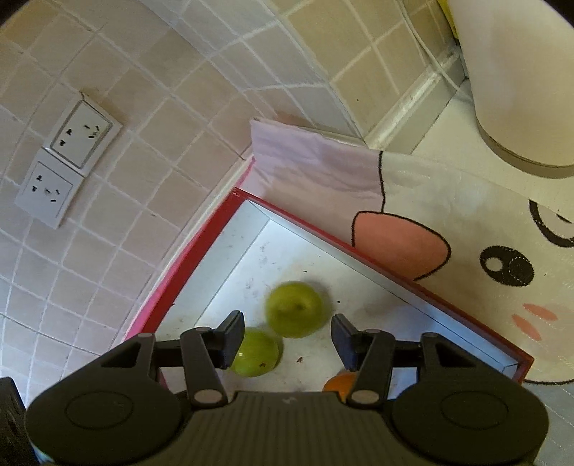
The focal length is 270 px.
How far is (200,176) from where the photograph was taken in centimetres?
37.7

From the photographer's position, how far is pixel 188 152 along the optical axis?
0.349m

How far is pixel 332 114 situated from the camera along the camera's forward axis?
0.250m

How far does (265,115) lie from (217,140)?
0.268 ft

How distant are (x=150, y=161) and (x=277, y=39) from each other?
0.238 metres

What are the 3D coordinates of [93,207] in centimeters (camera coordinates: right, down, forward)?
(-27.1, -6.6, 30.3)

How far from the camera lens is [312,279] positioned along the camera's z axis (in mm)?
258

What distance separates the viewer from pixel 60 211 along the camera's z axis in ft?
0.886

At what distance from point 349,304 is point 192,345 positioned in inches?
6.50

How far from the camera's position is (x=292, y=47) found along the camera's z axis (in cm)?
18.2

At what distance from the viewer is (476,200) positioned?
0.584 ft

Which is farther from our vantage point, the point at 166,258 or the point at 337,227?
the point at 166,258

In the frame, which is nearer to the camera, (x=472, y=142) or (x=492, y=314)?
(x=492, y=314)

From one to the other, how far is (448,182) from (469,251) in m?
0.062

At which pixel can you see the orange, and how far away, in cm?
(339, 383), 17.0 cm

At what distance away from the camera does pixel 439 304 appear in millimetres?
127

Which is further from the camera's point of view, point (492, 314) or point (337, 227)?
point (337, 227)

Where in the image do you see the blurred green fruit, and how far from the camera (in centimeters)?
(296, 308), 21.4 centimeters

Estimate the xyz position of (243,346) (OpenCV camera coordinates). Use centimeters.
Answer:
(-3.7, 7.7, 21.5)
